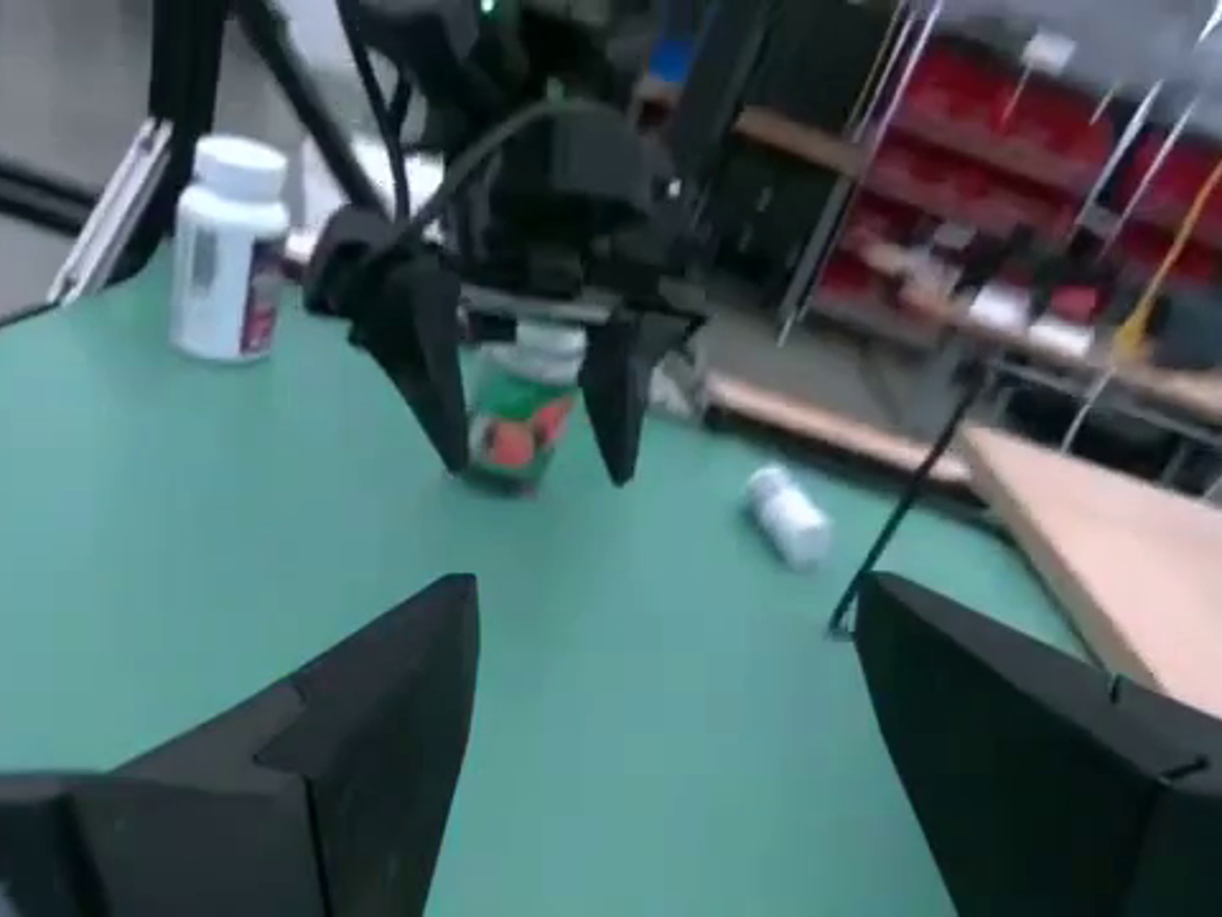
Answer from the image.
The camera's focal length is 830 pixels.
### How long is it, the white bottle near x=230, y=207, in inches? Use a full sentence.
At its longest, the white bottle near x=230, y=207 measures roughly 5.4 inches.

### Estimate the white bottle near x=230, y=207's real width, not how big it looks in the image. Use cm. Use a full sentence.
The white bottle near x=230, y=207 measures 5.9 centimetres across.

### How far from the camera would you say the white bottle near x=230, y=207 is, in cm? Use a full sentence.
From the lens, the white bottle near x=230, y=207 is about 48.9 centimetres away.

